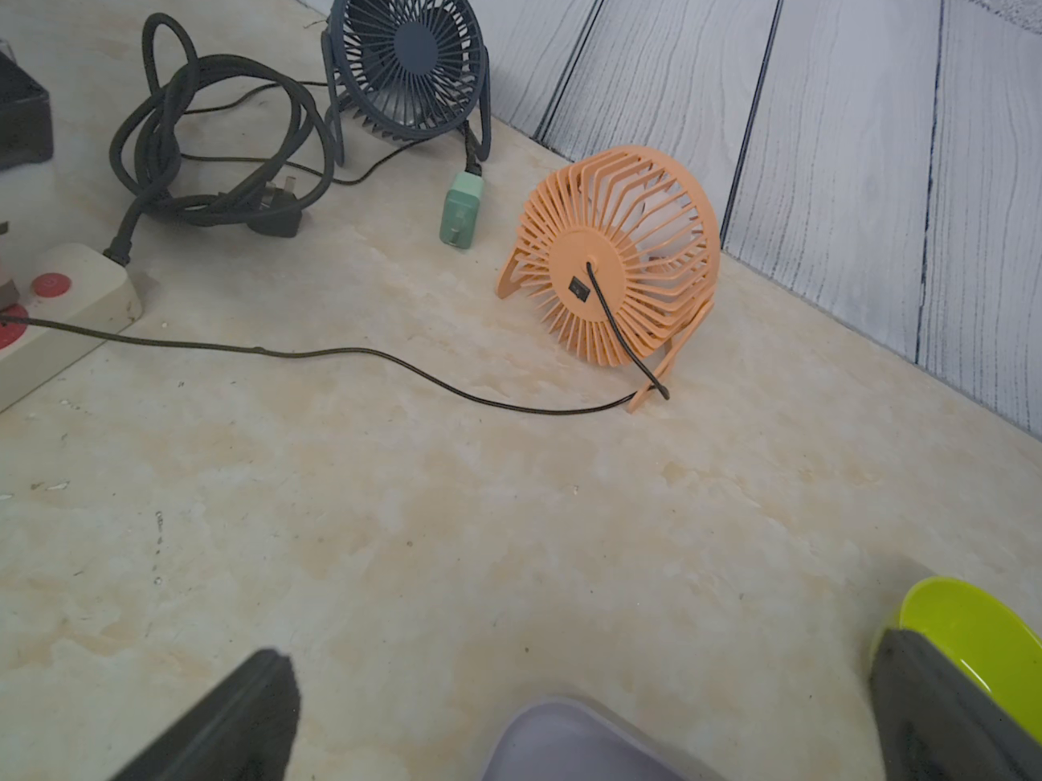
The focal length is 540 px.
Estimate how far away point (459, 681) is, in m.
0.257
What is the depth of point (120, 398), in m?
0.291
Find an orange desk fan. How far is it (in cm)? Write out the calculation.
Pixel: (619, 227)
Edges: (538, 185), (698, 325)
Apparent size = √((698 - 538)² + (325 - 185)²) = 213 px
Actual size ≈ 13.5 cm
Depth = focal length × actual size / apparent size = 540 × 13.5 / 213 = 34.2 cm
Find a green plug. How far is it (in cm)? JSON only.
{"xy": [459, 218], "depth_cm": 42.0}
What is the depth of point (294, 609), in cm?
25.6
